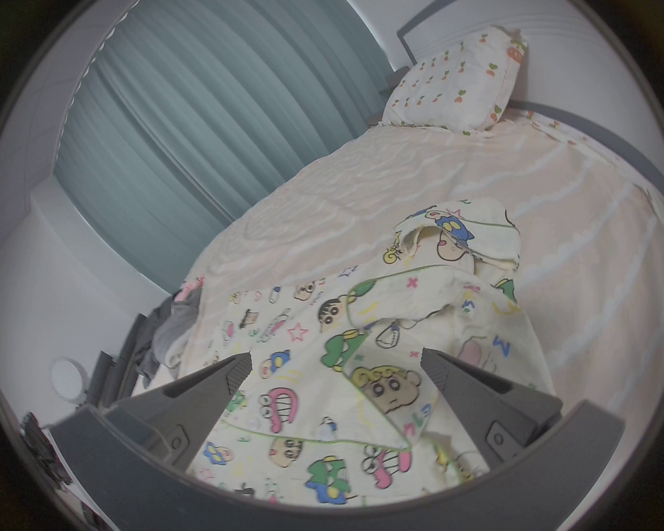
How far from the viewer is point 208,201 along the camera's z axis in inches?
49.93

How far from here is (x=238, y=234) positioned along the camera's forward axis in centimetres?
84.7

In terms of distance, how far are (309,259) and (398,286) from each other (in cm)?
19.1

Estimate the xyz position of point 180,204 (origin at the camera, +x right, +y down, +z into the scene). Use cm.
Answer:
(-132.5, -53.4, 123.6)

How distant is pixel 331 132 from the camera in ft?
3.57

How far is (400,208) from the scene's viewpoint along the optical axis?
0.28 metres

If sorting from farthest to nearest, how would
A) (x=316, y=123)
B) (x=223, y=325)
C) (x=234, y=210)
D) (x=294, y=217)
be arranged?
(x=234, y=210) → (x=316, y=123) → (x=294, y=217) → (x=223, y=325)

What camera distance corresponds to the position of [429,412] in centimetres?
10.0

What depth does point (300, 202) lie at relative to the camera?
0.58m

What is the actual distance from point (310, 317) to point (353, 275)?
79 mm

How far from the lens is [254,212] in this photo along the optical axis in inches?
37.92

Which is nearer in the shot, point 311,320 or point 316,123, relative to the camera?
point 311,320

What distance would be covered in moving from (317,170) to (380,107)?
882 millimetres

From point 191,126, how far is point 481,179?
165.4cm

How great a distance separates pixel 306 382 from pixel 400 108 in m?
0.91

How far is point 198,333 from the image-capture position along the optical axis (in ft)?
1.33

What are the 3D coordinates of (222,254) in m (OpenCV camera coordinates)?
(-0.519, -0.050, 0.771)

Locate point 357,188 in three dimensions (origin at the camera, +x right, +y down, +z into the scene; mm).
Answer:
(64, -188, 413)

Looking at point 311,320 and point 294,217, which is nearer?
point 311,320

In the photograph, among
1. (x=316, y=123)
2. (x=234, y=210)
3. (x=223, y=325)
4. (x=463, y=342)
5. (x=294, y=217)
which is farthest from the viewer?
(x=234, y=210)

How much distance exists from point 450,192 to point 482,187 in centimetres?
4.9

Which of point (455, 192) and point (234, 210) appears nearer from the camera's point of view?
point (455, 192)

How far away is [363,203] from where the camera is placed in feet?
1.16
